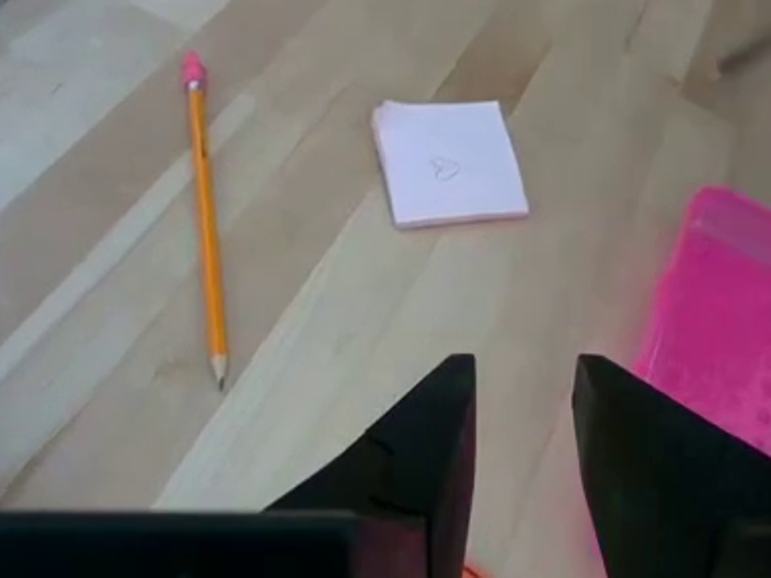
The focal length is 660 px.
1. Tell me the sideways offset of the pencil seen at 206,217 relative to the end effector. [mm]
Left 139 mm
2. Along the tool's pointing axis, how far past the tip is the pencil seen at 206,217? [mm]
218 mm
